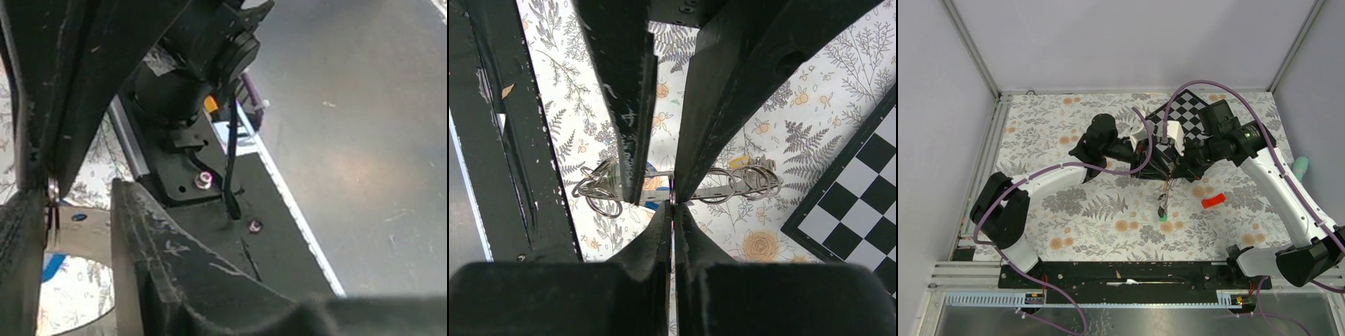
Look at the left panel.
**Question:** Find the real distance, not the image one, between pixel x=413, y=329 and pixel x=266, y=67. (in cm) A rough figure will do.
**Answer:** ~59 cm.

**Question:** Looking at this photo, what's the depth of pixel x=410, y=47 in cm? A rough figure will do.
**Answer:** ~75 cm.

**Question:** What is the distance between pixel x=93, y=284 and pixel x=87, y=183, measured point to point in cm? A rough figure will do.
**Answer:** ~8 cm.

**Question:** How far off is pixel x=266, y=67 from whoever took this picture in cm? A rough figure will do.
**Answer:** ~62 cm.

